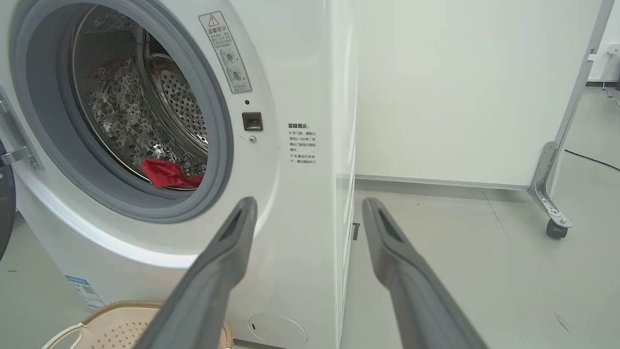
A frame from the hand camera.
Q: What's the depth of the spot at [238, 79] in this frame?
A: 0.271 m
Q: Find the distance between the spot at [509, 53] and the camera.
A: 0.681 m
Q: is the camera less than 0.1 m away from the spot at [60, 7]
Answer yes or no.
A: no
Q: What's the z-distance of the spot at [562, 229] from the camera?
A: 0.710 m
